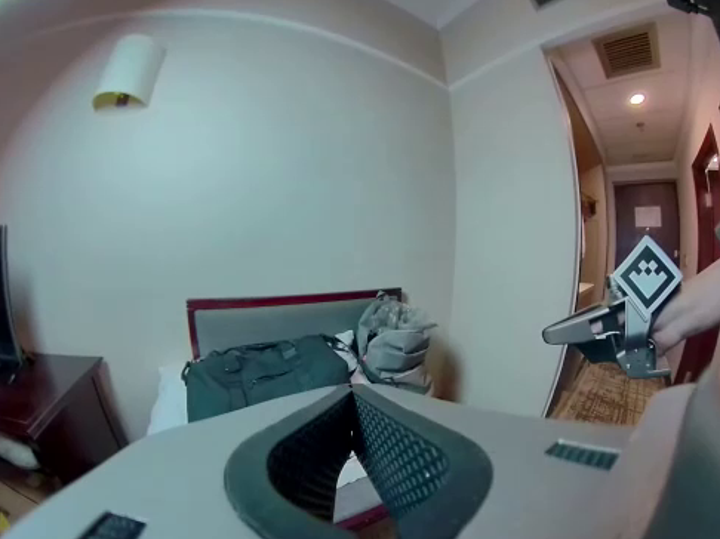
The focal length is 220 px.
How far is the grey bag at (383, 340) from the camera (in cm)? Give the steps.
Actual span ≈ 25.6 cm
Edges: (358, 339), (429, 344)
Span in pixels = √((429 - 358)² + (344 - 339)²) = 71 px
Distance = focal length × actual span / span in pixels = 220 × 25.6 / 71 = 79.3 cm
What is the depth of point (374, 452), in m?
0.083
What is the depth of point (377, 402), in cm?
9.1
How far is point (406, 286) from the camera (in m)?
1.108
